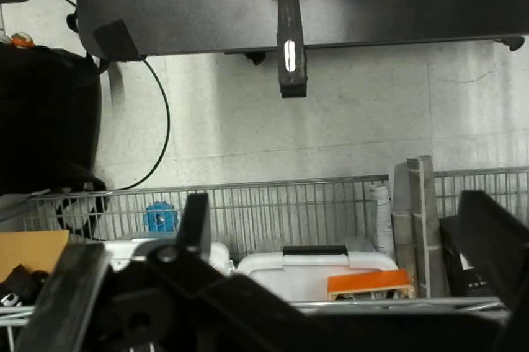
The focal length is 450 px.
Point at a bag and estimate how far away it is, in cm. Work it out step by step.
Location: (13, 144)
Endpoints: (3, 194), (6, 44)
Size in pixels = sqrt((6 - 3)^2 + (194 - 44)^2) = 150 px
Physical size: about 27.3 cm
Depth = focal length * physical size / size in pixels = 450 * 27.3 / 150 = 81.9 cm
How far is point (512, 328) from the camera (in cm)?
8.0
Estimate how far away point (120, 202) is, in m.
1.147
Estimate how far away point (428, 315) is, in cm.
9.5
